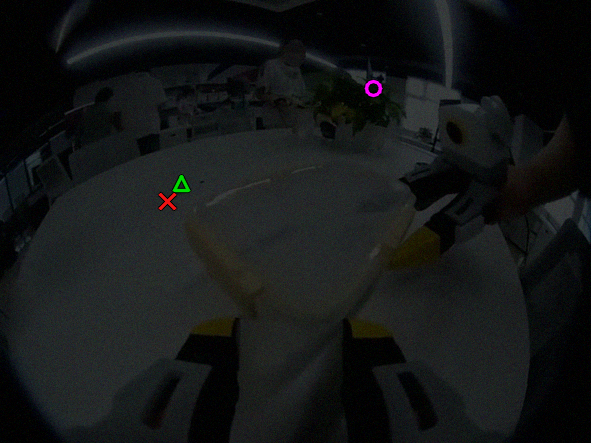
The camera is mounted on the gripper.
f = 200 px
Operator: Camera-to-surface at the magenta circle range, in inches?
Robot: 19.5 in.
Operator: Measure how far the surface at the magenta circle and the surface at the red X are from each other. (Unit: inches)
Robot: 27.0 in.
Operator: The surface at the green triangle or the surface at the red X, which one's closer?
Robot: The surface at the red X.
